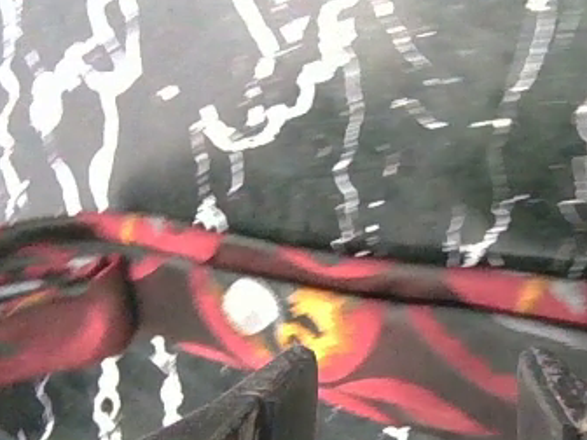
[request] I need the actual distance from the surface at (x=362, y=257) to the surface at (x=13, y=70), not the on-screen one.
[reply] 14.3 centimetres
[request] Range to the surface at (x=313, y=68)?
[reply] 20.5 centimetres
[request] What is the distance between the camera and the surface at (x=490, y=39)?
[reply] 17.2 centimetres
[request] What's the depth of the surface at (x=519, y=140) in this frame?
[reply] 17.5 centimetres
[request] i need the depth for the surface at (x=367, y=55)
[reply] 19.3 centimetres
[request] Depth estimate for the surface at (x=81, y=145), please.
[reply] 27.4 centimetres
